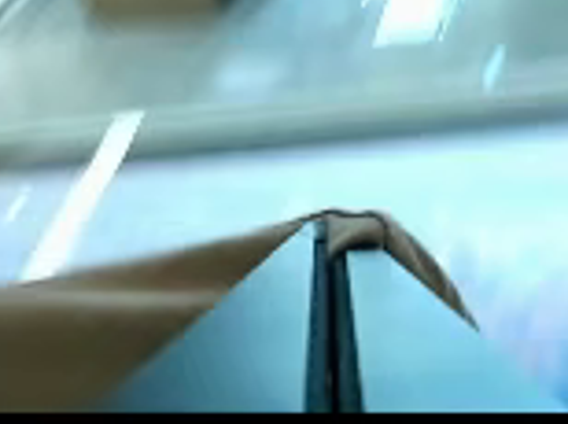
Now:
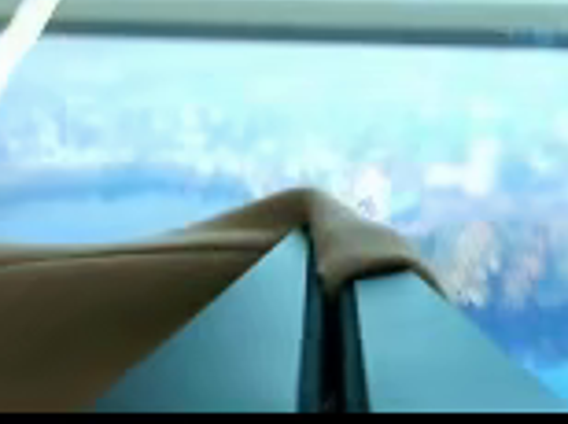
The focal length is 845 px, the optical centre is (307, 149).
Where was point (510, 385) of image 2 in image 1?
on the gripper
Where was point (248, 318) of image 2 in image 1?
on the gripper
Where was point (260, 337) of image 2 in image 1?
on the gripper
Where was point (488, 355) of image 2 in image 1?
on the gripper
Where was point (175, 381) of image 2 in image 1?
on the gripper
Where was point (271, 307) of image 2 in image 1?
on the gripper
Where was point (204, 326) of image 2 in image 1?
on the gripper
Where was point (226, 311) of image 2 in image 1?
on the gripper
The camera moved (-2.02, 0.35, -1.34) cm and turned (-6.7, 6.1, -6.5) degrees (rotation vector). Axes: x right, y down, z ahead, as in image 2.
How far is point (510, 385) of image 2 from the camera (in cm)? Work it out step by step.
Same point in image 1: it moves with the camera, so can't triangulate
Depth ≈ 10.3 cm
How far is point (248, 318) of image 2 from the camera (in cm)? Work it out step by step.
Same point in image 1: it moves with the camera, so can't triangulate
Depth ≈ 12.0 cm
